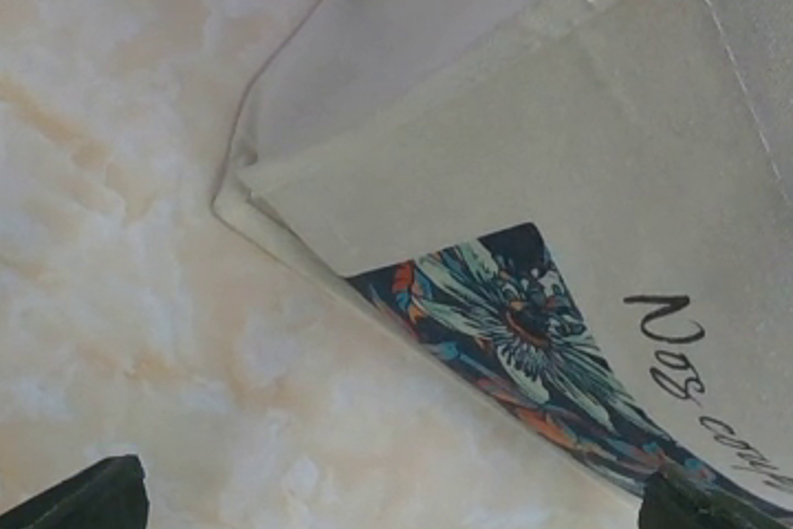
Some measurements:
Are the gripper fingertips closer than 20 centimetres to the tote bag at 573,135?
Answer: yes
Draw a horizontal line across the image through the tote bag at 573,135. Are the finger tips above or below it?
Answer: below
